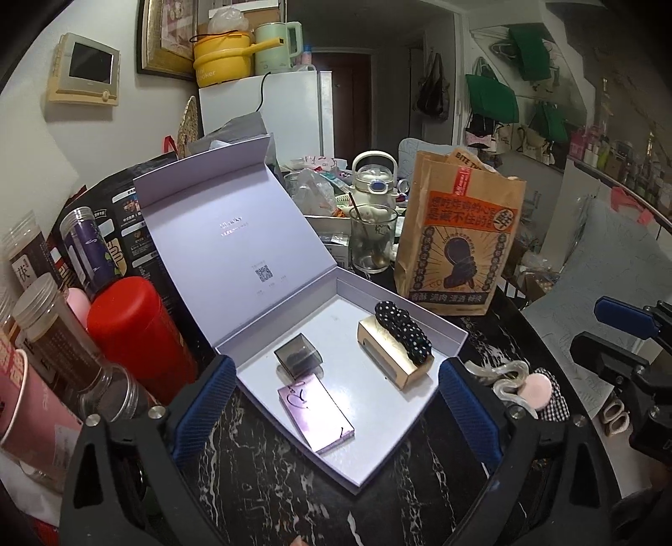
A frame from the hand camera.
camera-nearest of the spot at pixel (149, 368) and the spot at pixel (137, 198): The spot at pixel (149, 368).
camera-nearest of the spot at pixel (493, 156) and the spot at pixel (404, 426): The spot at pixel (404, 426).
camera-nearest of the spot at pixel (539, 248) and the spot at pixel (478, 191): The spot at pixel (478, 191).
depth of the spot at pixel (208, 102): 697 mm.
